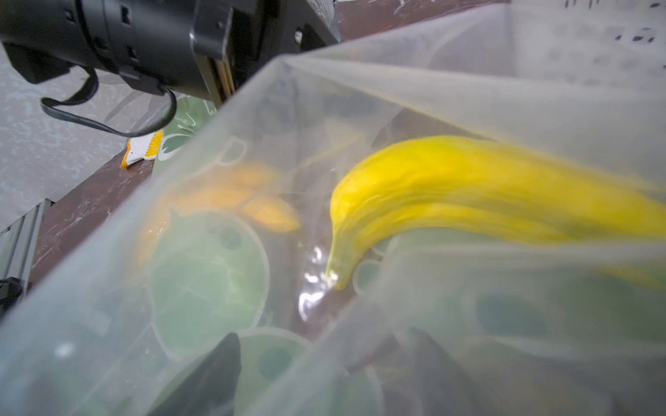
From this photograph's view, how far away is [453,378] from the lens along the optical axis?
2.73 inches

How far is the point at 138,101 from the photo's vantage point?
498 mm

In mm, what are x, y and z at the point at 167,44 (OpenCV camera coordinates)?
(-75, -73, 111)

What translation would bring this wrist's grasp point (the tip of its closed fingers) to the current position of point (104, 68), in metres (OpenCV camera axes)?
(-0.114, -0.118, 0.025)

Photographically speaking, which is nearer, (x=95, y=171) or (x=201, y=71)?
(x=201, y=71)

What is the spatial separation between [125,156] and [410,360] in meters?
0.537

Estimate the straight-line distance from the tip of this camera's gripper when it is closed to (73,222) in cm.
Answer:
49.3

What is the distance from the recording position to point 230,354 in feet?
0.282

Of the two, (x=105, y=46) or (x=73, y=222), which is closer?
(x=105, y=46)

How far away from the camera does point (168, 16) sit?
4.19 inches

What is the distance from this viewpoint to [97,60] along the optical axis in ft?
0.383

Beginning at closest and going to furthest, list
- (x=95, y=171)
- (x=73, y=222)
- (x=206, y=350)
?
(x=206, y=350)
(x=73, y=222)
(x=95, y=171)

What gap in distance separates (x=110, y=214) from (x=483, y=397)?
46.4 centimetres

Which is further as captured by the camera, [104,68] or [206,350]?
[206,350]

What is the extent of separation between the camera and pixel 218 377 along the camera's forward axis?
0.076 metres

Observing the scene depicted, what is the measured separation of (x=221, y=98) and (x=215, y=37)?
0.029m

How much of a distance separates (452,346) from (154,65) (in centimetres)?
20.6

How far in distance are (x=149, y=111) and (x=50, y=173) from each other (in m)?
0.213

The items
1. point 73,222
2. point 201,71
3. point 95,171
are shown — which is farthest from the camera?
point 95,171

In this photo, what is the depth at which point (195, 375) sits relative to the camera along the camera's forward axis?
0.530 feet

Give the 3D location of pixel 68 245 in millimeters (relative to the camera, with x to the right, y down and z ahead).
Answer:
(-371, 48, 338)

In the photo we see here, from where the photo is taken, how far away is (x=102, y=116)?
474mm

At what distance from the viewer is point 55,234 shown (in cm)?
37.4

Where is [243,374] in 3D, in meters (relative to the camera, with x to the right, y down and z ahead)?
(-0.053, 0.099, 0.151)

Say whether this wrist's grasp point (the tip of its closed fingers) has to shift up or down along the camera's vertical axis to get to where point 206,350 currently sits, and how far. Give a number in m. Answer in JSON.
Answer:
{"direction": "down", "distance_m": 0.049}

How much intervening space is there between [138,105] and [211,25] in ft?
1.816
